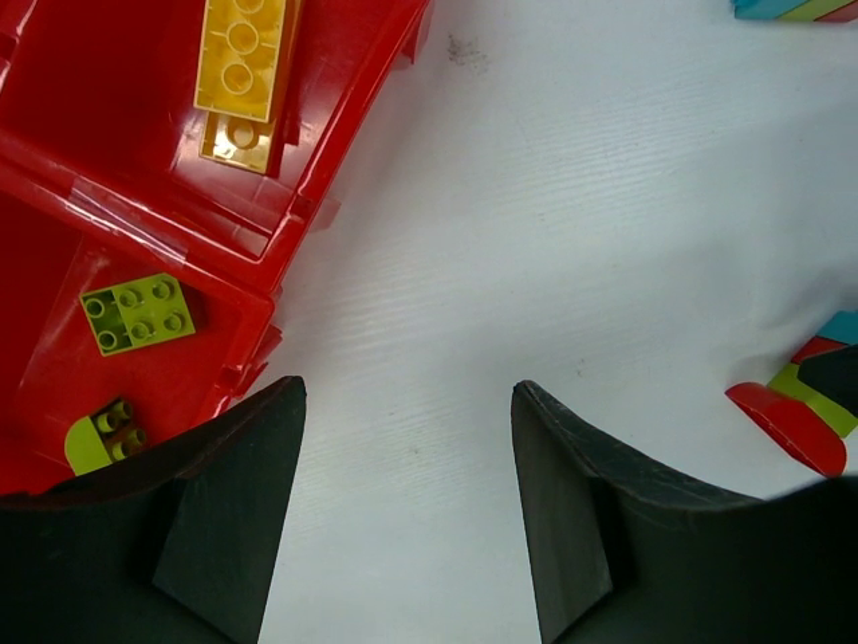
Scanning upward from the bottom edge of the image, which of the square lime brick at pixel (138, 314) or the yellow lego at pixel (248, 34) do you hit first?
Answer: the square lime brick
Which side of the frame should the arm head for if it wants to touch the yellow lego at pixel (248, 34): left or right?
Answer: left
